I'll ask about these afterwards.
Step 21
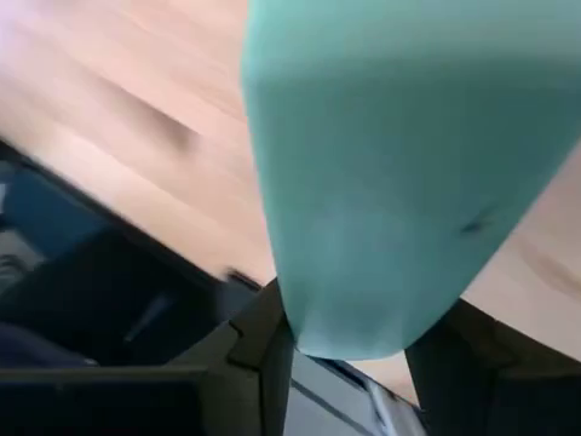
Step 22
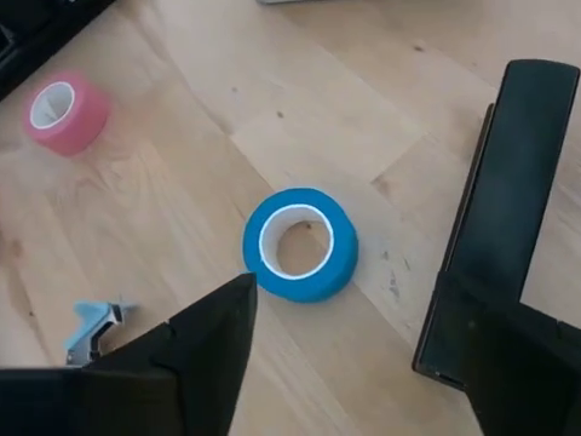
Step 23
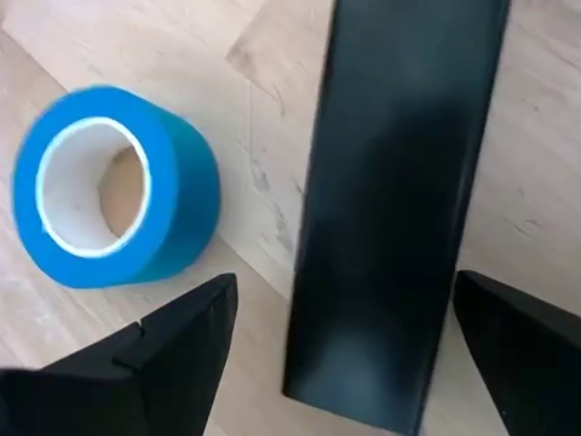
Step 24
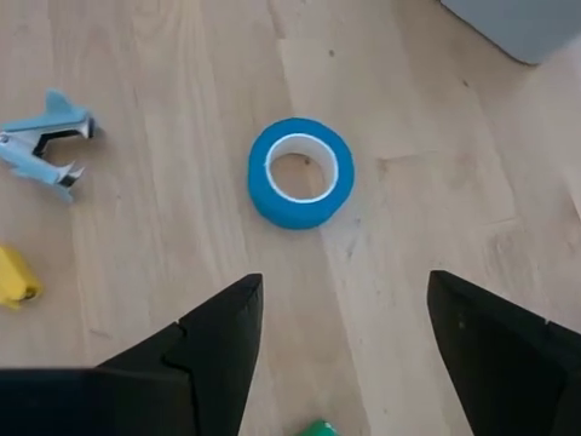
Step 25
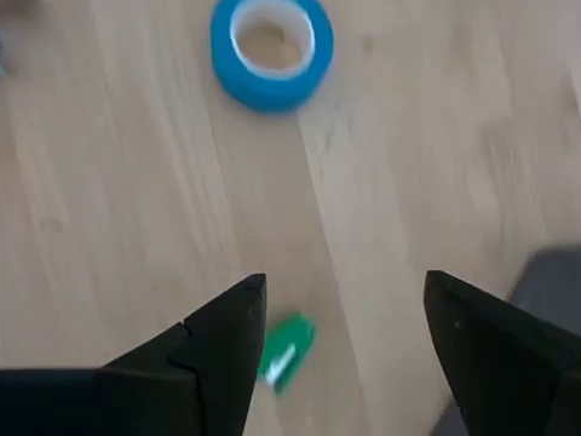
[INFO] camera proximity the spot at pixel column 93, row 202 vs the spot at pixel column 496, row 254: the spot at pixel column 93, row 202
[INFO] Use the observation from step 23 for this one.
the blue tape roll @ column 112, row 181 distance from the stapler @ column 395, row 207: 3.8 inches
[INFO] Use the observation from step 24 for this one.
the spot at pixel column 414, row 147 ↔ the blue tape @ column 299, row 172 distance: 3.3 inches
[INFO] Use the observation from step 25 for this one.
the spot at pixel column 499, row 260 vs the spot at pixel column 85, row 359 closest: the spot at pixel column 85, row 359
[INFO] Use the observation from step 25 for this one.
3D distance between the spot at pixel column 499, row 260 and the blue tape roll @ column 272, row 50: 7.1 inches
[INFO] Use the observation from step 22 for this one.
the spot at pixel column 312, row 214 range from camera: 8.8 inches
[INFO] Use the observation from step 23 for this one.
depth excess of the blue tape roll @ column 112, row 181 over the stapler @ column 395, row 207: 1.8 inches
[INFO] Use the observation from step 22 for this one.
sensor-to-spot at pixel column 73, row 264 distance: 11.4 inches
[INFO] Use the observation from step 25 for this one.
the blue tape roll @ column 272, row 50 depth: 8.6 inches
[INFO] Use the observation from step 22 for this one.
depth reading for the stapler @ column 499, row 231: 6.2 inches
